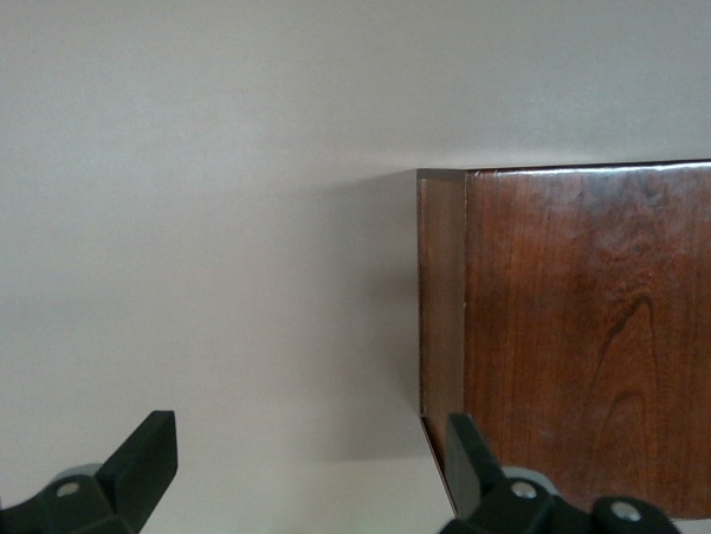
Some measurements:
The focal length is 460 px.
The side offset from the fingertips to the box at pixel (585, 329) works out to 22.6 cm to the right.
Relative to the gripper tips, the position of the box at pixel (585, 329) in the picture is higher.
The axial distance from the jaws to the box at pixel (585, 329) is 23.6 cm.
